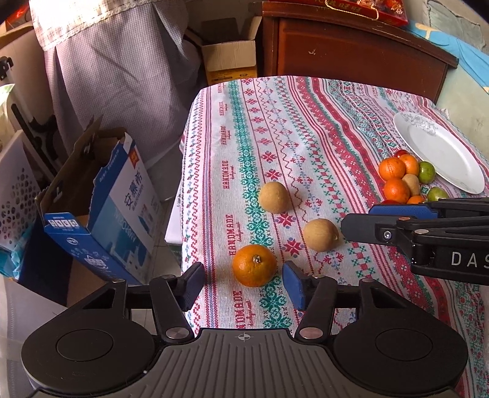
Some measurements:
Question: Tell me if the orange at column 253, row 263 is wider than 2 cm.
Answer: Yep.

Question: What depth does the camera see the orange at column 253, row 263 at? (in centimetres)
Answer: 15.0 cm.

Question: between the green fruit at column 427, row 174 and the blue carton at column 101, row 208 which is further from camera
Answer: The blue carton.

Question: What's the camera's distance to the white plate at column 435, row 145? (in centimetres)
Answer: 28.2 cm.

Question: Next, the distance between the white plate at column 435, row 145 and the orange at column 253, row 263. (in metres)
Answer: 0.380 m.

